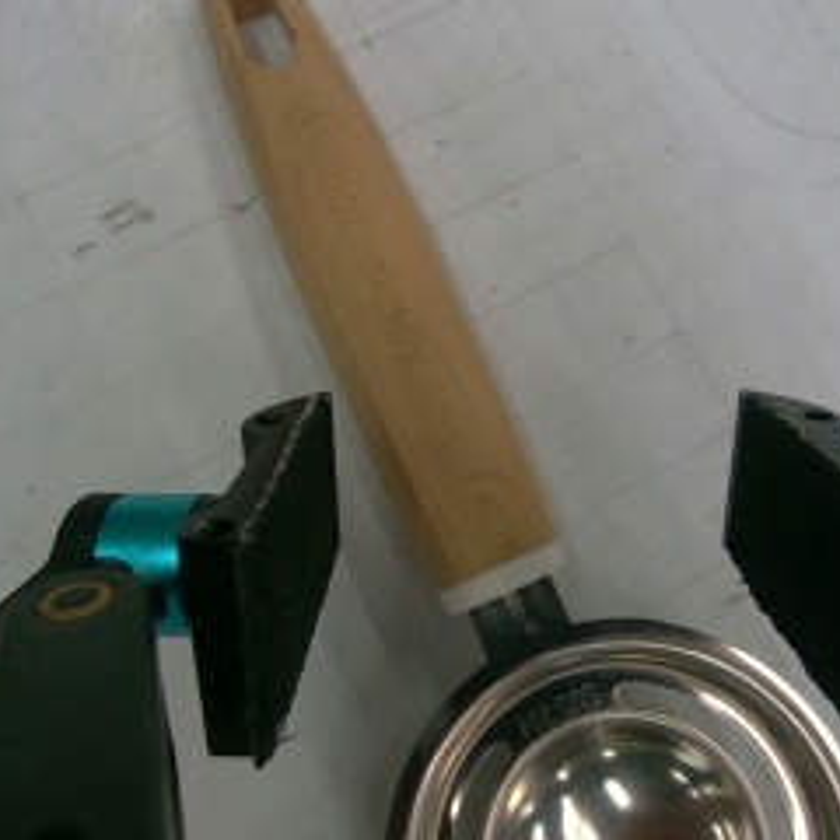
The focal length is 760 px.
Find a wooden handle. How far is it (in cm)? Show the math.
Position in the image: (344, 211)
Endpoints: (314, 315), (439, 259)
Size in pixels = sqrt((439 - 314)^2 + (315 - 259)^2) = 137 px
True size: about 2.2 cm
Distance = focal length * true size / size in pixels = 760 * 2.2 / 137 = 12.2 cm
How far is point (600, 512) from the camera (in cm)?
13.1
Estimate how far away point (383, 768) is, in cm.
12.2
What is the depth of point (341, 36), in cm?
14.4
